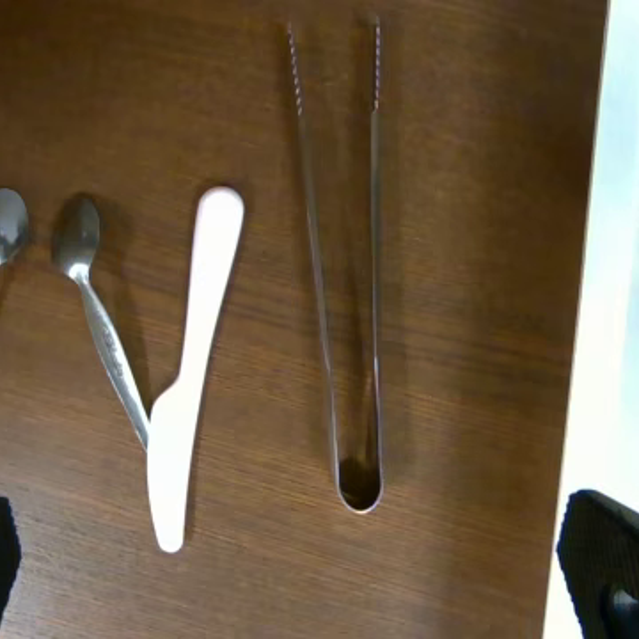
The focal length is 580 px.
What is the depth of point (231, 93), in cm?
28.2
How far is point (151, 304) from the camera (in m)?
0.281
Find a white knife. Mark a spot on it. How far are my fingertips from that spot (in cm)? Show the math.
Where the fingertips would meet: at (287, 525), depth ~ 9.5 cm
White knife: at (174, 414), depth ~ 27.7 cm
Ahead = object depth - fingertip depth = 27.7 - 9.5 = 18.2 cm
Right of the fingertips ~ -5.6 cm
Down from the fingertips ~ 1.1 cm
Straight-line distance = sqrt(ahead**2 + right**2 + down**2) = sqrt(18.2**2 + (-5.6)**2 + 1.1**2) = 19.1 cm
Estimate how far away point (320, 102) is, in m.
0.279
